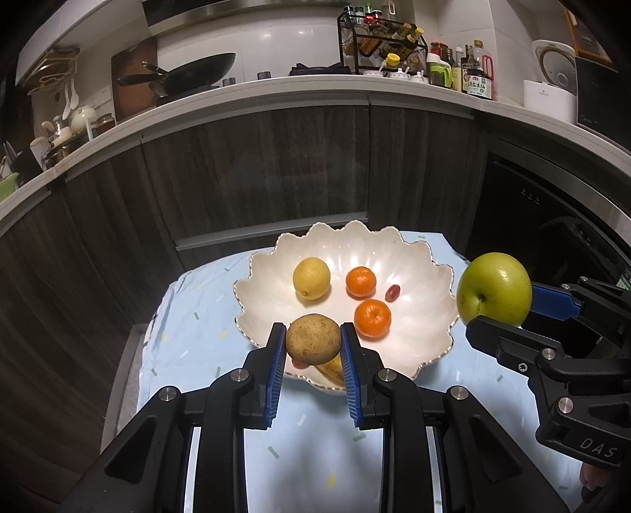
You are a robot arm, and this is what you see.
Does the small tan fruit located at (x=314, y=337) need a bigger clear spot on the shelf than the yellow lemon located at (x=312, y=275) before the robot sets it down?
no
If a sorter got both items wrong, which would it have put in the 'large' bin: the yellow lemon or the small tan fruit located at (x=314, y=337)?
the small tan fruit
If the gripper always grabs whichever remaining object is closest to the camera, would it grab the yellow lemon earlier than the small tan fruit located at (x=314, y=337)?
no
